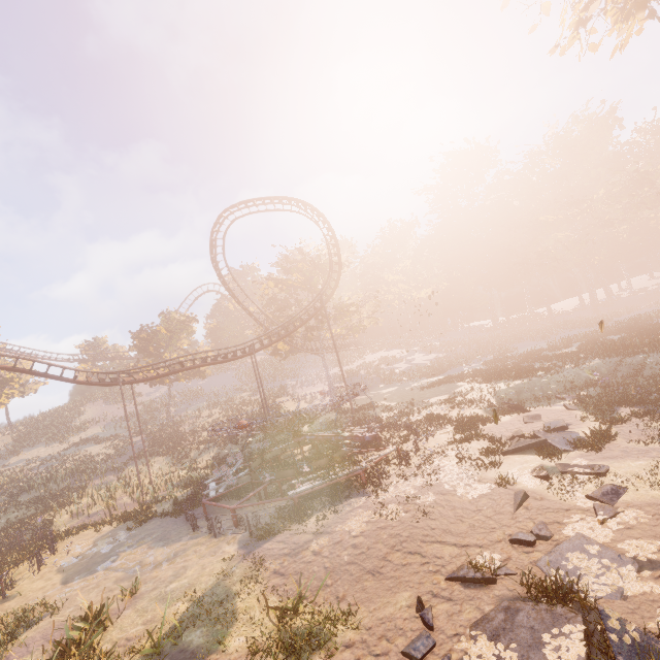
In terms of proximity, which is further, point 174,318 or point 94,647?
point 174,318

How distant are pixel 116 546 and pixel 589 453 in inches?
867

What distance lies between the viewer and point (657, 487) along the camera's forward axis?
9.75 m

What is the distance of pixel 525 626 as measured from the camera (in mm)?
6438

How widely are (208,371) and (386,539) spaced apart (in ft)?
141

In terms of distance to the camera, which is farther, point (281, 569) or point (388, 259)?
point (388, 259)

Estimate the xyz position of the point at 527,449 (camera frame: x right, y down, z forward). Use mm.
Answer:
(8584, 5177, 14344)

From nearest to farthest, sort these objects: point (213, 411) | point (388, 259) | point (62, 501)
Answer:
point (62, 501)
point (213, 411)
point (388, 259)

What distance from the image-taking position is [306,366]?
71000mm

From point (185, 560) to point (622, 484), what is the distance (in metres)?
15.8

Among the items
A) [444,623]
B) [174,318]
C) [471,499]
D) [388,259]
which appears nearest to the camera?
[444,623]

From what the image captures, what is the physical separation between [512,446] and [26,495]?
1602 inches

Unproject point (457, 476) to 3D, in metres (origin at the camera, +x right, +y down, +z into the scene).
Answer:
(5.23, 6.04, 13.55)

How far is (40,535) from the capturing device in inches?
792

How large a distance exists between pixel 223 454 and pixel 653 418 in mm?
31592

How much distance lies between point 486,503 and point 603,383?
52.7 feet

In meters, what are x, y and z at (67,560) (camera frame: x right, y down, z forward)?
(-12.97, 11.39, 16.31)

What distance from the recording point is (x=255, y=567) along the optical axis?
10875 millimetres

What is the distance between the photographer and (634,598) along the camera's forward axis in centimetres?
652

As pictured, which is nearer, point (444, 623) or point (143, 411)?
point (444, 623)

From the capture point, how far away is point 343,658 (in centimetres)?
696

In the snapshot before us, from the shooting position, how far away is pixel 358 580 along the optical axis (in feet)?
30.4

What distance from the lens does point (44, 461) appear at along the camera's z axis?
134 feet
